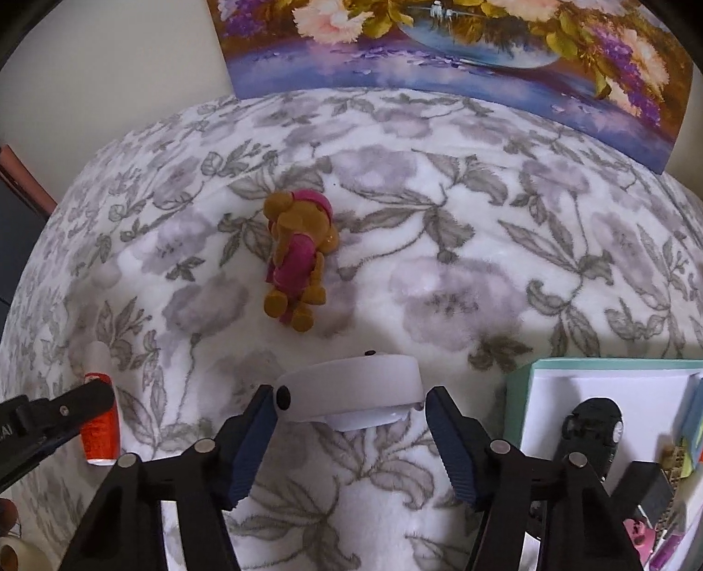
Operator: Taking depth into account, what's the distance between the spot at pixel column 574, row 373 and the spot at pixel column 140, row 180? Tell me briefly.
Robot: It comes to 45.5 centimetres.
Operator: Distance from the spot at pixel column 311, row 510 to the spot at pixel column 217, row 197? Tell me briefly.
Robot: About 21.8 centimetres, straight-line.
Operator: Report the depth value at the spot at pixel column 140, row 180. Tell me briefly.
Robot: That's 27.3 centimetres.
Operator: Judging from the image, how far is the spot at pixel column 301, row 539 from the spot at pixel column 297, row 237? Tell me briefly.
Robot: It comes to 15.7 centimetres.
